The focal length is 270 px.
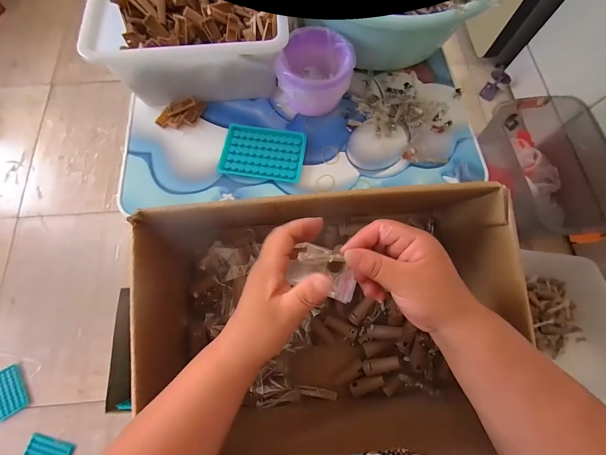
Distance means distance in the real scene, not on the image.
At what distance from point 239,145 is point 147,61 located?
6.65 inches

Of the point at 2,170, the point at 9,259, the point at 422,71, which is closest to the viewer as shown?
the point at 422,71

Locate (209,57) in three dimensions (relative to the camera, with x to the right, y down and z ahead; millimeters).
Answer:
(-136, -246, 387)

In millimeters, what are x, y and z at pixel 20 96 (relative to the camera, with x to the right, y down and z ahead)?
(-1248, -580, 1179)

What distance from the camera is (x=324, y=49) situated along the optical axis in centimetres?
43.2

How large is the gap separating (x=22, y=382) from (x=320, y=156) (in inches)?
43.93

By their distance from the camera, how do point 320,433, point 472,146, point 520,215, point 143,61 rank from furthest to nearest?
point 520,215, point 472,146, point 143,61, point 320,433

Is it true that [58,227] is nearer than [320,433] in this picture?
No

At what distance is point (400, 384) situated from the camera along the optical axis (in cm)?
36.6

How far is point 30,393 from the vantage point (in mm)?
794

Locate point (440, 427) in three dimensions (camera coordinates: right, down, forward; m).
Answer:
(0.168, 0.243, 0.324)

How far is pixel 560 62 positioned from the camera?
93.8 cm

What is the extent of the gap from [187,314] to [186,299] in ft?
0.066

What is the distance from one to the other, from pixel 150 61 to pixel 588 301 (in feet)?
3.924

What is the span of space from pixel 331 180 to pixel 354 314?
0.209m

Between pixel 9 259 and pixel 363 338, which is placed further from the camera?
pixel 9 259

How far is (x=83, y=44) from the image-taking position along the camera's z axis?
370 millimetres

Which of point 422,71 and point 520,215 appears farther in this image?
point 520,215

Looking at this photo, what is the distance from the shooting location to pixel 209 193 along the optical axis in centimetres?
42.4

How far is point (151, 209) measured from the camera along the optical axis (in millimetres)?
278

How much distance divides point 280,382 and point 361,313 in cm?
15.0

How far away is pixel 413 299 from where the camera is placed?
0.219 meters

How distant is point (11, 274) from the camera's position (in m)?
0.922
